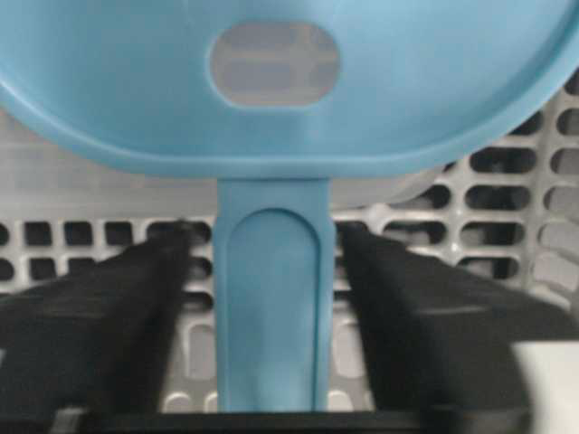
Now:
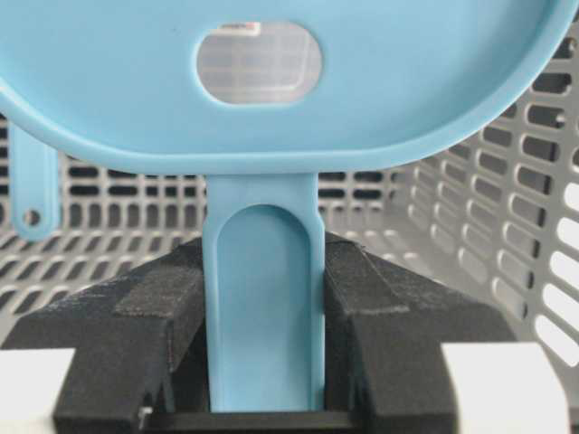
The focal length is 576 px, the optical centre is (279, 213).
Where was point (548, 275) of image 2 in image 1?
out of view
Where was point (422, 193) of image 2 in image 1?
out of view
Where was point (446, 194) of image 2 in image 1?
out of view
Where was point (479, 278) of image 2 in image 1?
out of view
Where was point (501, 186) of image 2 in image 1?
out of view
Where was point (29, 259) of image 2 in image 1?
out of view
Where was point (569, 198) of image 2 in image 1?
out of view
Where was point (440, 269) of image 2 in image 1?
out of view
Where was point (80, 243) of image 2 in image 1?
out of view
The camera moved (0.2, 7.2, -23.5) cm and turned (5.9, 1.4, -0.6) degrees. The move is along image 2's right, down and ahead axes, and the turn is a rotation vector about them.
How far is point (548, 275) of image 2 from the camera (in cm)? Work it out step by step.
In image 1: out of view, so can't triangulate
Depth by eye ≈ 28.3 cm
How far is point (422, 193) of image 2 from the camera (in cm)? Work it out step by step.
In image 1: out of view, so can't triangulate
Depth by eye ≈ 42.4 cm
